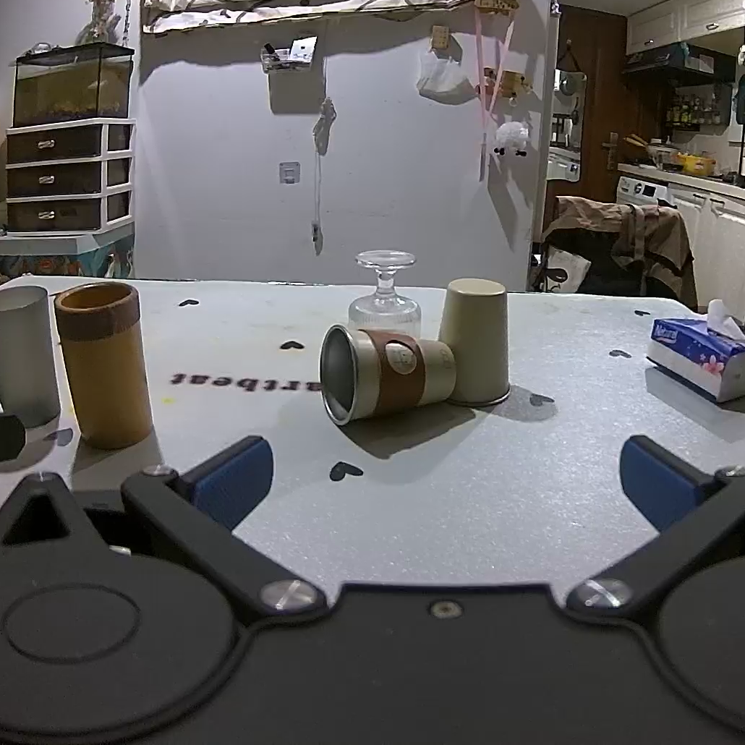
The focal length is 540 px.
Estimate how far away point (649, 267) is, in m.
1.422
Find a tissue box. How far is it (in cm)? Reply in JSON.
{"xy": [722, 367], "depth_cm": 49.0}
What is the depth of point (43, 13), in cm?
107.1
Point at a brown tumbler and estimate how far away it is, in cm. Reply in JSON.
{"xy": [99, 318], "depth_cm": 32.5}
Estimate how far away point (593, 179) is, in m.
3.342
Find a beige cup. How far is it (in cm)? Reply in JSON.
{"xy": [368, 371], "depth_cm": 41.1}
